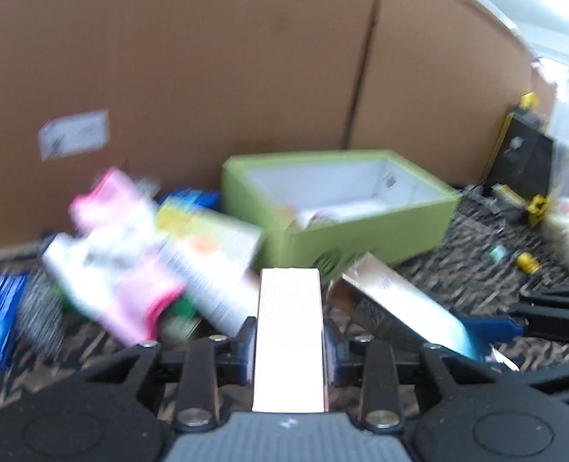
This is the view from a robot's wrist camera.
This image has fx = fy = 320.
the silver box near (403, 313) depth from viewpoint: 15.8 cm
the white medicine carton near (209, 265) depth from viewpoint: 28.9 cm
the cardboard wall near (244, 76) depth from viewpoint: 38.4 cm
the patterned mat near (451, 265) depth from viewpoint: 43.5 cm
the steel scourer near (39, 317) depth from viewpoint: 21.6 cm
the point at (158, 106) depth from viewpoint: 35.6 cm
